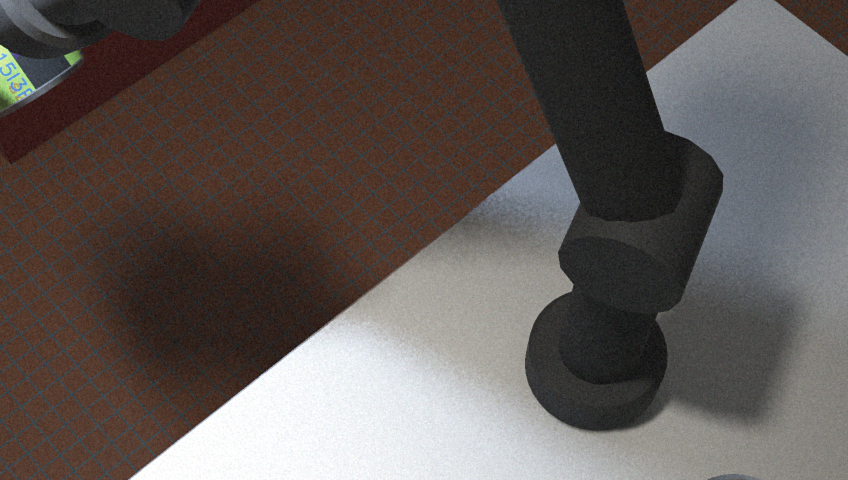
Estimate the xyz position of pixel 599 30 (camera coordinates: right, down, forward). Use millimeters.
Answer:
(79, -94, 603)

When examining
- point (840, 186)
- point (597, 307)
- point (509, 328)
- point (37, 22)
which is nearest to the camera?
point (37, 22)

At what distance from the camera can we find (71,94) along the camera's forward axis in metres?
1.820

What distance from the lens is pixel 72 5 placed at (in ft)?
2.229

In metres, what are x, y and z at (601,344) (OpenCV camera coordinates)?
(0.108, 0.064, 0.816)

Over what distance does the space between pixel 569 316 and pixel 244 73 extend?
46.52 inches

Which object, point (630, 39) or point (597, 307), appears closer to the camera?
point (630, 39)

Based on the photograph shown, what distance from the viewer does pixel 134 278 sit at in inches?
69.01

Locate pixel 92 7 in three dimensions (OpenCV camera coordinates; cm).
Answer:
(-15.4, -10.8, 62.0)

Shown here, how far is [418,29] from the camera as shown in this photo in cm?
197.2

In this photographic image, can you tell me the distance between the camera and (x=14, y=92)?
2.758 feet

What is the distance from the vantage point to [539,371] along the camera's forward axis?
2.856 feet

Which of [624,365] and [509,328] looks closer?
[624,365]

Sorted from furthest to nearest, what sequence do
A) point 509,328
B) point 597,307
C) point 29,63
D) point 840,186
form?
point 840,186 → point 509,328 → point 29,63 → point 597,307

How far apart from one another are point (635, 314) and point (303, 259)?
40.78 inches

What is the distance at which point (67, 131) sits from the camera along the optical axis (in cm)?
186.4

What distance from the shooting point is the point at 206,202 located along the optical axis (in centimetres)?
181.4

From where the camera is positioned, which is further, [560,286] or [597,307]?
[560,286]

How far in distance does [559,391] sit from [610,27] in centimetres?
32.2

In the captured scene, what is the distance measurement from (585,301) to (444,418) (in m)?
0.152

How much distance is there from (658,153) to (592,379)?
0.229 meters

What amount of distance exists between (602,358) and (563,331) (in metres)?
0.035

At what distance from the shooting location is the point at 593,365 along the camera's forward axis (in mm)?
844
